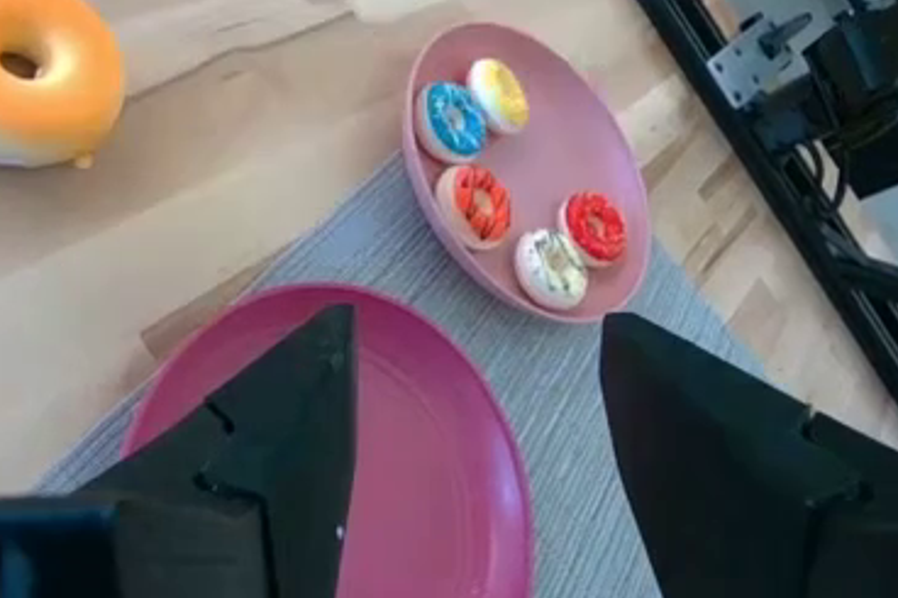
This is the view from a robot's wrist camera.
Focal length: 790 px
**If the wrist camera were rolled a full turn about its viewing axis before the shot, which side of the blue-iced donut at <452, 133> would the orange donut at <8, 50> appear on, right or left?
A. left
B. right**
A. left

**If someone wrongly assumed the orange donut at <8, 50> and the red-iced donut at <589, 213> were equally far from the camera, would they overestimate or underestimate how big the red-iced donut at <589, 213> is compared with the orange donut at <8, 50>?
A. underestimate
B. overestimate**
A. underestimate

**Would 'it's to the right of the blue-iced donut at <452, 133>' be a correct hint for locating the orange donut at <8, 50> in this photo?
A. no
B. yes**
A. no

